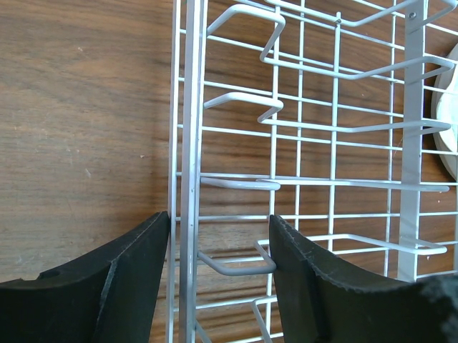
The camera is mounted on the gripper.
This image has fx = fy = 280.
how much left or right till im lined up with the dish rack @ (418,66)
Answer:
right 14.2 cm
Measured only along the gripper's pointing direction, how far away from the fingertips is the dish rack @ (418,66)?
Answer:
about 10.8 cm
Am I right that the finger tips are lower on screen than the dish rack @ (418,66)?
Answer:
yes
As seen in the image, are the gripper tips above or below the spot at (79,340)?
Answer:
above
